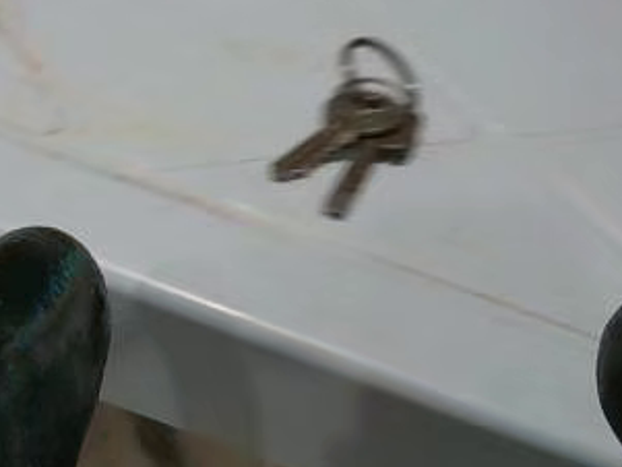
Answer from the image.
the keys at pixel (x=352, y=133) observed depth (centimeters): 22.1
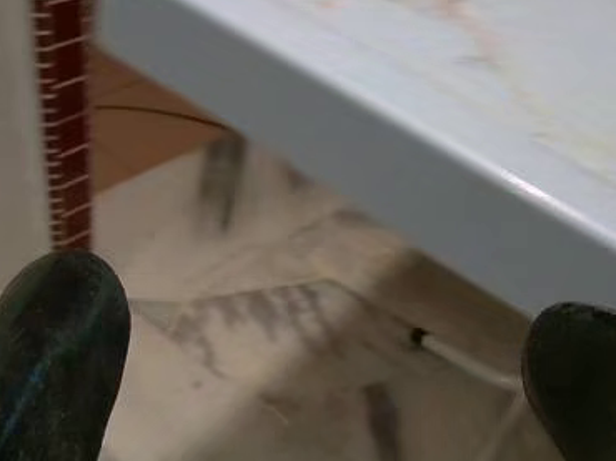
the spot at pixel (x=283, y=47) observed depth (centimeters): 24.6
